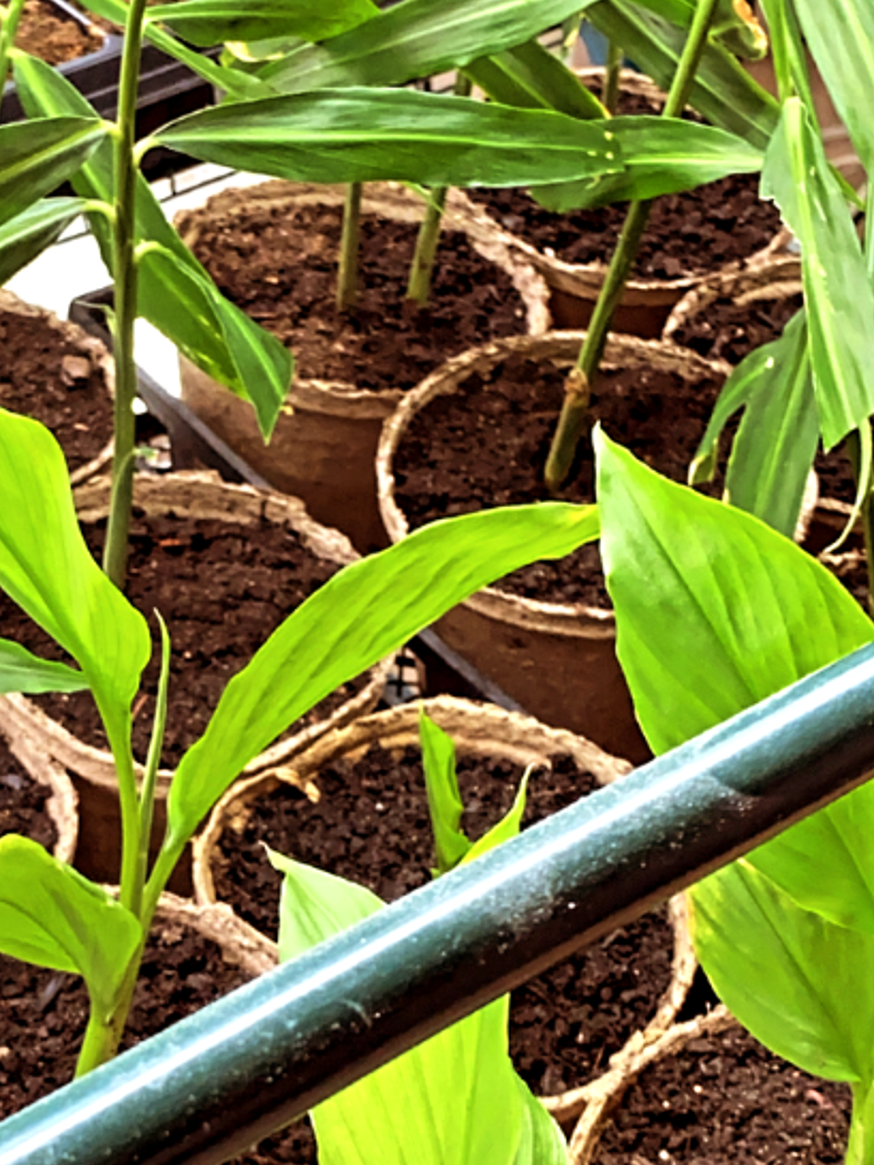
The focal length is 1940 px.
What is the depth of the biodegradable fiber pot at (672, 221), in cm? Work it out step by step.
Opposite edges: (556, 326), (756, 176)
True size ≈ 19.0 cm
Apparent size = √((756 - 556)² + (326 - 176)²) = 250 px
Distance from the camera = focal length × true size / apparent size = 1940 × 19.0 / 250 = 147.4 cm
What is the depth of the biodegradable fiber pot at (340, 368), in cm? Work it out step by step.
Opposite edges: (224, 189), (377, 549)
True size ≈ 27.5 cm
Apparent size = √((377 - 224)² + (549 - 189)²) = 391 px
Distance from the camera = focal length × true size / apparent size = 1940 × 27.5 / 391 = 136.4 cm
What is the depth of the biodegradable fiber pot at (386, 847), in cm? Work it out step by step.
Opposite edges: (234, 784), (659, 1036)
True size ≈ 29.0 cm
Apparent size = √((659 - 234)² + (1036 - 784)²) = 494 px
Distance from the camera = focal length × true size / apparent size = 1940 × 29.0 / 494 = 113.9 cm
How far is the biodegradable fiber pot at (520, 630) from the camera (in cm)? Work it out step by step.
Opposite edges: (630, 335), (552, 725)
True size ≈ 25.1 cm
Apparent size = √((630 - 552)² + (725 - 335)²) = 398 px
Distance from the camera = focal length × true size / apparent size = 1940 × 25.1 / 398 = 122.3 cm
